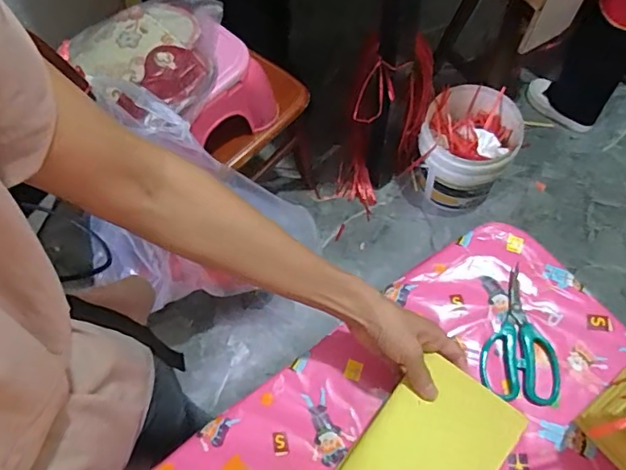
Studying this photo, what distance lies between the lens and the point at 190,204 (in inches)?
15.55

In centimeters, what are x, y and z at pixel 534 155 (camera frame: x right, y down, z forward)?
(65.1, -23.4, 147.9)

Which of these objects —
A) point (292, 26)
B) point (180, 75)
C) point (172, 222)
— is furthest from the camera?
point (292, 26)

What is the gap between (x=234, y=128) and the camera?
41.32 inches

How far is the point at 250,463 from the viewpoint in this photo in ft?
1.728

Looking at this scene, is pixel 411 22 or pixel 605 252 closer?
pixel 605 252

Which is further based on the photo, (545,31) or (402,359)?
(545,31)

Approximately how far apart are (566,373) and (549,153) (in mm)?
1092

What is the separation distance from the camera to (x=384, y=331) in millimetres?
475

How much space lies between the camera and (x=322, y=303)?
0.471 m

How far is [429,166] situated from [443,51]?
1.426 ft

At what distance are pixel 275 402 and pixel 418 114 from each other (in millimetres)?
941

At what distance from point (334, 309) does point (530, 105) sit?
4.349ft

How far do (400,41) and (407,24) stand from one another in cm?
5.7

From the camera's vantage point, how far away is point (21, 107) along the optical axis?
0.258 meters

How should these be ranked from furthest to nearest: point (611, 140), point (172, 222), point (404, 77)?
1. point (611, 140)
2. point (404, 77)
3. point (172, 222)

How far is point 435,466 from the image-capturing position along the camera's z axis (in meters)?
0.472

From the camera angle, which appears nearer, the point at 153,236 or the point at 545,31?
the point at 153,236

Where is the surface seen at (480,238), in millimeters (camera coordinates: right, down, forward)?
(203, 4, 610)

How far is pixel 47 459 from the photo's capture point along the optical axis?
375 mm

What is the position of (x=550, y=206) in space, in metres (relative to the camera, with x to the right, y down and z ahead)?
(0.675, -0.080, 1.427)

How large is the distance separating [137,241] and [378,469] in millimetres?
561

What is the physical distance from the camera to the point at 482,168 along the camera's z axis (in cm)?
121.1
